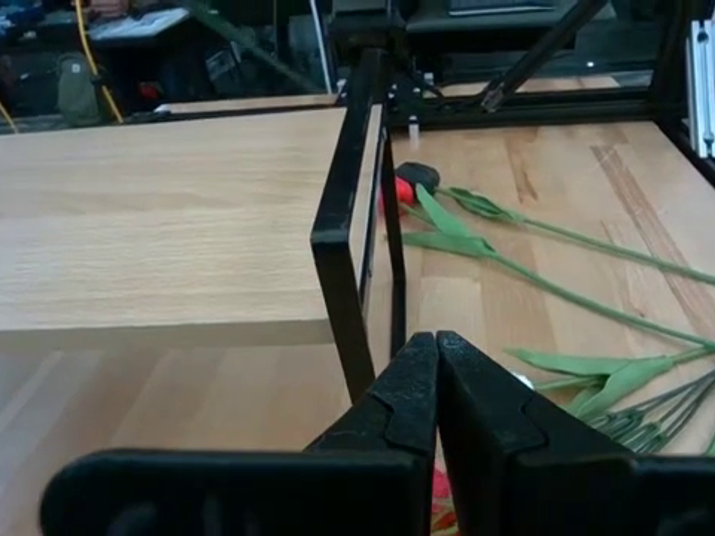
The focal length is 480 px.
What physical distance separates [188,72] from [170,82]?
0.331 ft

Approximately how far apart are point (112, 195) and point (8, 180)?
7.8cm

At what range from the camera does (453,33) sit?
0.853 metres

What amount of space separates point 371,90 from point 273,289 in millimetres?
117

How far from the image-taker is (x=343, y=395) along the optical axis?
31.6cm

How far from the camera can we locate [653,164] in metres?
0.507

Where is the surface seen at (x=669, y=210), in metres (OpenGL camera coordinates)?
(0.293, 0.054, -0.438)

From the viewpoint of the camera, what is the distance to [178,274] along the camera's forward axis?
0.184 metres

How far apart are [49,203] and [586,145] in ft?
1.779

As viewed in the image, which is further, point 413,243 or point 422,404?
point 413,243

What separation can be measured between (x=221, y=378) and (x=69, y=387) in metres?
0.112

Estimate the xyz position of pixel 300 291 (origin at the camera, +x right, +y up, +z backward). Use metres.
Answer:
(-0.020, -0.008, -0.168)

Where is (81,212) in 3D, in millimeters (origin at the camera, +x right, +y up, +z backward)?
(-132, 27, -235)

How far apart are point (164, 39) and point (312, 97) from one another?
1.267m

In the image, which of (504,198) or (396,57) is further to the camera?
(396,57)

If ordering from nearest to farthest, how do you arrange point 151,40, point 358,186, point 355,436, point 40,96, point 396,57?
point 355,436, point 358,186, point 396,57, point 151,40, point 40,96

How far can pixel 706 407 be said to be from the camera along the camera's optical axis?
273mm

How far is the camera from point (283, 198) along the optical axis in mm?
222

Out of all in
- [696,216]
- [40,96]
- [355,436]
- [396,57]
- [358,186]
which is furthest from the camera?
[40,96]

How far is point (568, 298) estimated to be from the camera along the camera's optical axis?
36.0 cm

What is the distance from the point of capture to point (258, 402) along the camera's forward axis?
1.047 ft

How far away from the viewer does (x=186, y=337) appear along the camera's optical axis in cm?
16.4

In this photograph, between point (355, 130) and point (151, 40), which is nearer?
point (355, 130)
